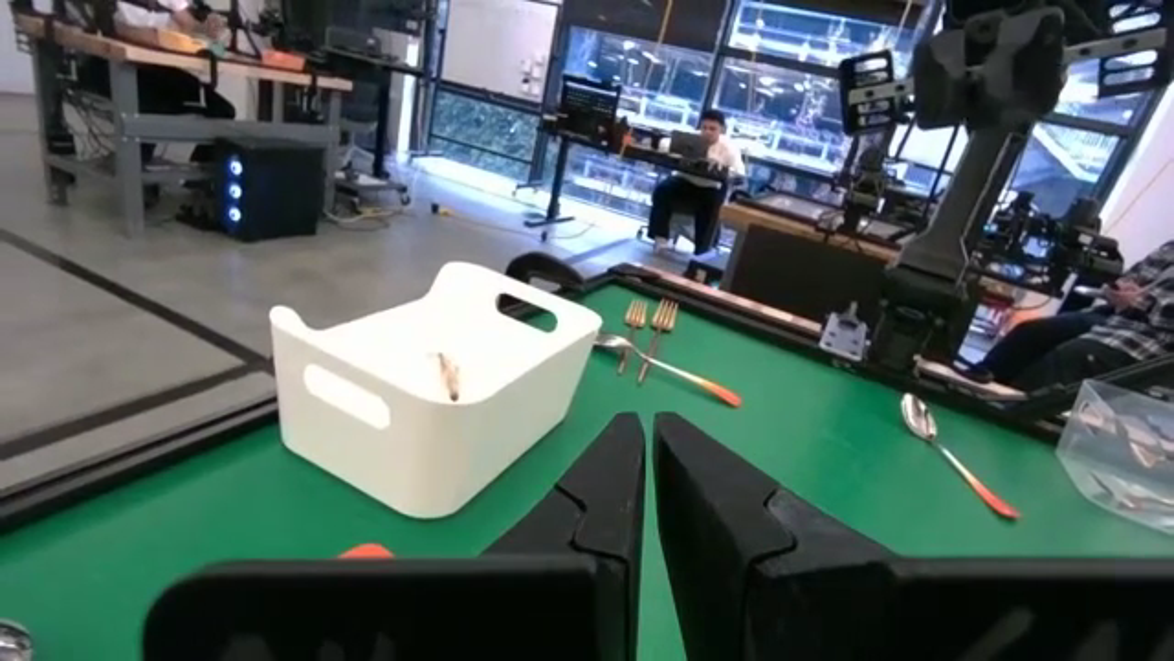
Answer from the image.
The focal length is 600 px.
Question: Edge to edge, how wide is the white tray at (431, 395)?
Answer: 19.1 cm

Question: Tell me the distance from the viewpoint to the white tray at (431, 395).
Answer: 28.9 cm

